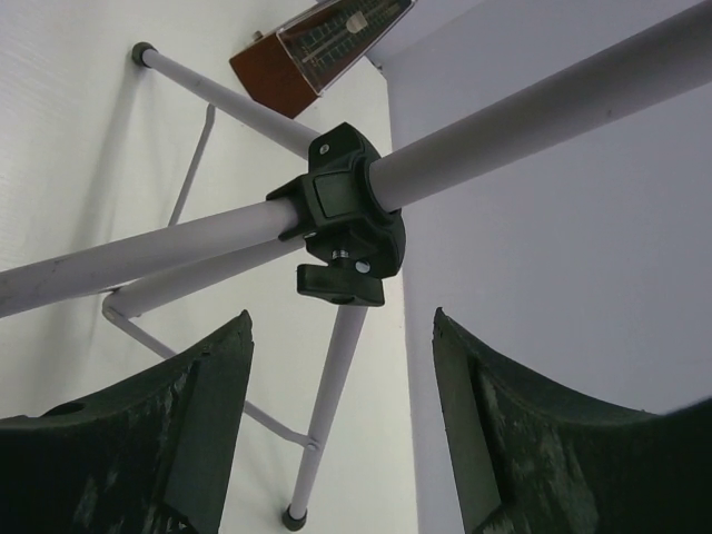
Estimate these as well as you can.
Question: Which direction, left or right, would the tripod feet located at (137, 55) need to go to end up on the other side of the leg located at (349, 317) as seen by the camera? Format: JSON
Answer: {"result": "right"}

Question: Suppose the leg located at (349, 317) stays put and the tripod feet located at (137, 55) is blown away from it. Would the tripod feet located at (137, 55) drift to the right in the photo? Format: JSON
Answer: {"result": "no"}

